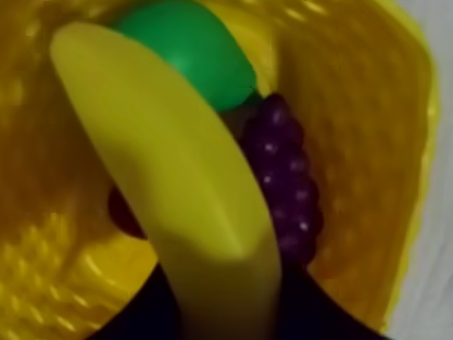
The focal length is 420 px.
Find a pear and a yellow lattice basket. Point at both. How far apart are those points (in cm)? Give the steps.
Pear: at (183, 46), depth ≈ 19.2 cm
Yellow lattice basket: at (367, 139), depth ≈ 19.0 cm
Offset across the image ≈ 9.7 cm
Depth offset = 19.2 - 19.0 = 0.2 cm
Straight-line distance = √(offset across the image² + depth offset²) = √(9.7² + 0.2²) = 9.7 cm
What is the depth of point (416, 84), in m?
0.161
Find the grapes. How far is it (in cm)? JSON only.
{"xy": [287, 175], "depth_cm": 19.8}
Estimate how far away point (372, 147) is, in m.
0.188
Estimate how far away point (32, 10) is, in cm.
15.6
